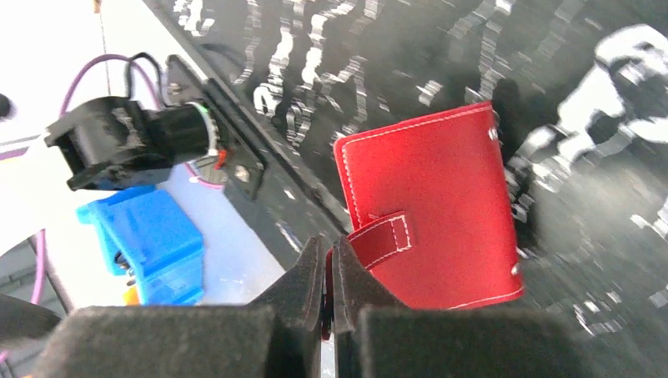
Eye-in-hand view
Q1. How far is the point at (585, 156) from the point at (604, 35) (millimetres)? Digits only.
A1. 55

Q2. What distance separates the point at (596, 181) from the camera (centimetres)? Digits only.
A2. 17.7

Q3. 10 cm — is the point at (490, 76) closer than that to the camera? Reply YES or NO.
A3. NO

